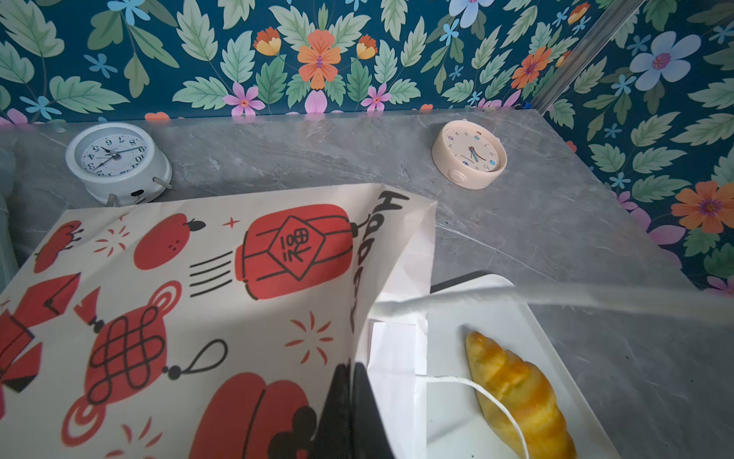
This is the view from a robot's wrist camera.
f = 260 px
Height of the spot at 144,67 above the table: 56 millimetres.
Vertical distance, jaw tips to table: 191 millimetres.
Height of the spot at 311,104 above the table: 0 millimetres.
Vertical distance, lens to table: 295 millimetres.
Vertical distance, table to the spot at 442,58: 82 millimetres.
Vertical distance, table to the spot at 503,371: 41 millimetres.
